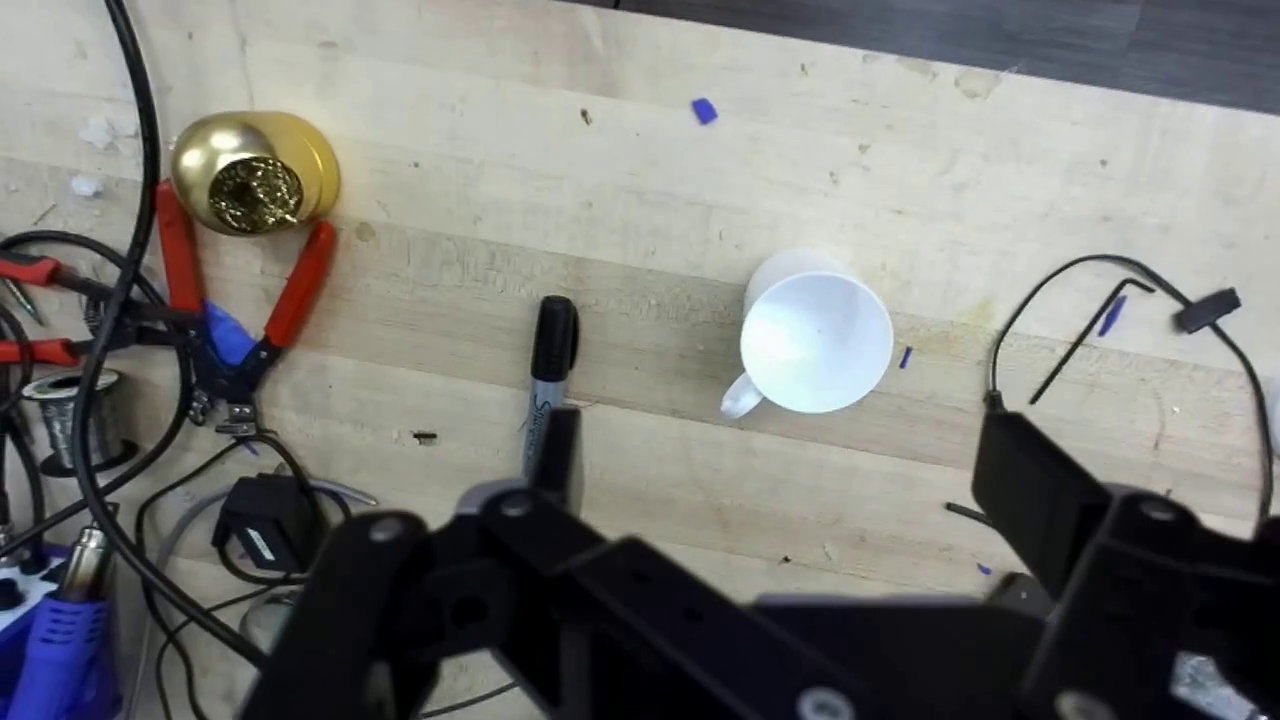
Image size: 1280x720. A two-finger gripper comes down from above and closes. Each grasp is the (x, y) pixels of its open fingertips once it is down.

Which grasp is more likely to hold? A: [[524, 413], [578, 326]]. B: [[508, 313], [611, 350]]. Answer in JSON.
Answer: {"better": "B", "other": "finger_hits_object"}

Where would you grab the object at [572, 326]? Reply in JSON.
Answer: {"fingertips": [[520, 346], [592, 362]]}

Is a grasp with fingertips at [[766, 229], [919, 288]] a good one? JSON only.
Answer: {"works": false, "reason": "slips"}

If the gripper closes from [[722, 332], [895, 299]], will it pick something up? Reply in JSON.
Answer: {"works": true}

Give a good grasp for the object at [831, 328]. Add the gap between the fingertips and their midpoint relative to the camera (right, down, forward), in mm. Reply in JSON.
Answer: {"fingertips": [[723, 330], [896, 330]], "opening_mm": 89, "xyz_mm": [86, -17, 386]}

